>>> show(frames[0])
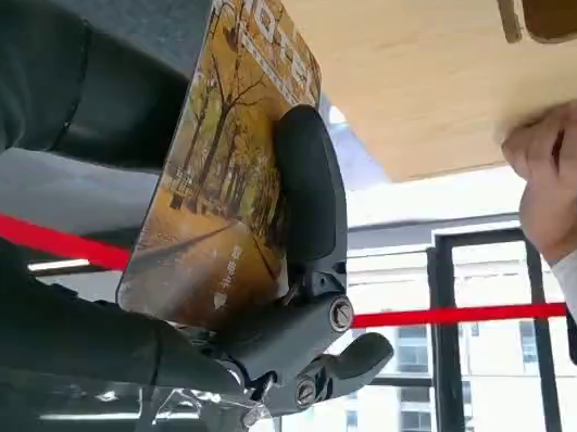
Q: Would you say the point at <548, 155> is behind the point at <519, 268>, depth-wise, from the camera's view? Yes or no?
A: No.
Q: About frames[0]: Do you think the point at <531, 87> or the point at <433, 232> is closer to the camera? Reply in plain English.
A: The point at <531, 87> is closer.
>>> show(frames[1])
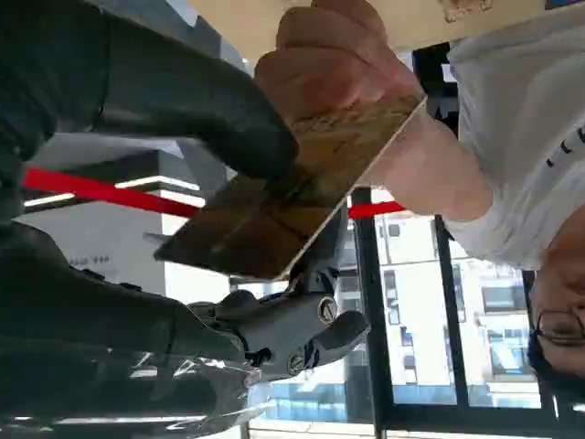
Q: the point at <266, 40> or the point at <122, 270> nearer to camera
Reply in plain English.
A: That would be the point at <266, 40>.
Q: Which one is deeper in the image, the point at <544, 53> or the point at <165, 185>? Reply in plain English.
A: The farther one is the point at <165, 185>.
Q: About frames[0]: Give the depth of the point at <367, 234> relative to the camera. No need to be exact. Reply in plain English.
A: The point at <367, 234> sits about 3.6 meters away.
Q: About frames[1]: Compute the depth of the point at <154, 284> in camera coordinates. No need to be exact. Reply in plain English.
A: The point at <154, 284> sits about 3.1 meters away.
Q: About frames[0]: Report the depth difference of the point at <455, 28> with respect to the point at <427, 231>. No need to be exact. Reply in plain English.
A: I'd say -3.1 meters.
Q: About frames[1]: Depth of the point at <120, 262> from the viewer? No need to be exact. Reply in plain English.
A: The depth is 3.1 meters.
